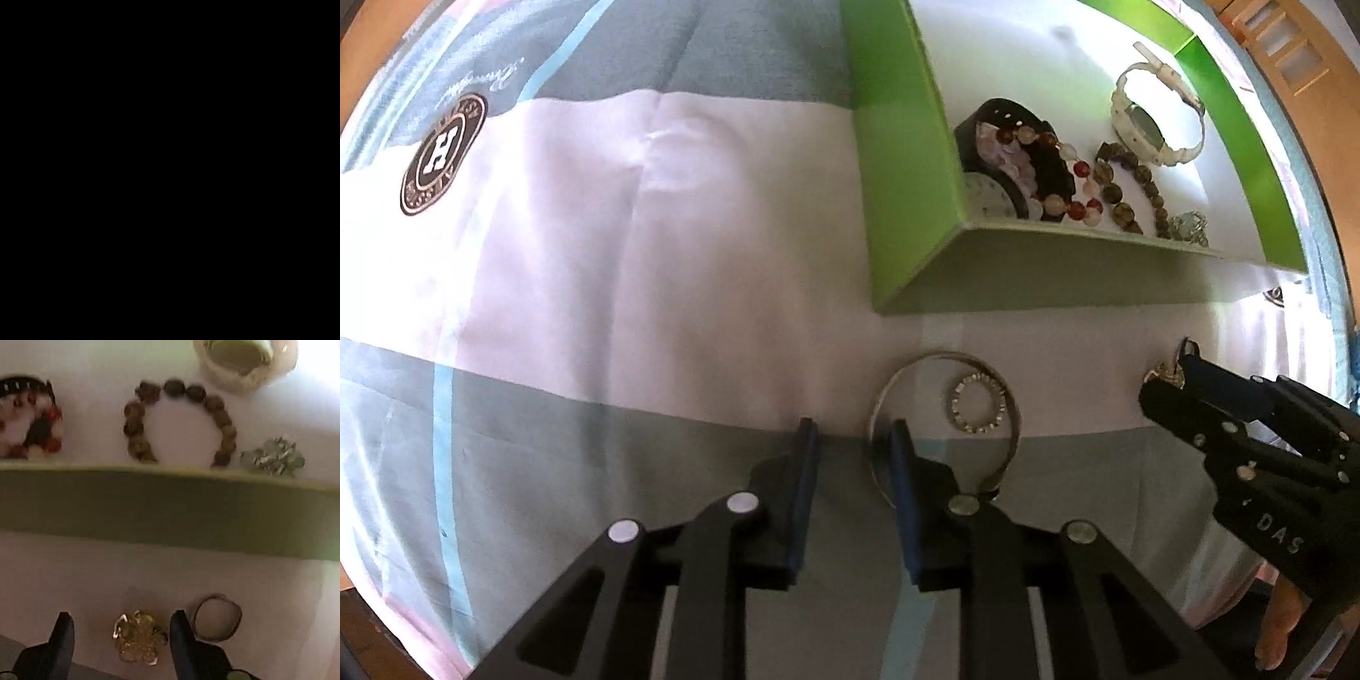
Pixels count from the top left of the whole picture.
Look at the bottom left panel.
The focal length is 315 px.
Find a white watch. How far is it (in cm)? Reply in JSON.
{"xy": [236, 346], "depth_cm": 14.3}
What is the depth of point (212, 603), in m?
0.129
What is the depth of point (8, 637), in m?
0.140
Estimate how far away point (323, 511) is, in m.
0.074
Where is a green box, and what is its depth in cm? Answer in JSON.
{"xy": [129, 510], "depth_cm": 9.8}
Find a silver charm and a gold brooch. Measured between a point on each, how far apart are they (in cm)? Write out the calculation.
Silver charm: at (274, 457), depth ≈ 12.4 cm
Gold brooch: at (139, 636), depth ≈ 12.7 cm
Offset in the image plane ≈ 9.7 cm
Depth offset = 12.7 - 12.4 = 0.3 cm
Total distance = √(offset in the image plane² + depth offset²) = √(9.7² + 0.3²) = 9.7 cm
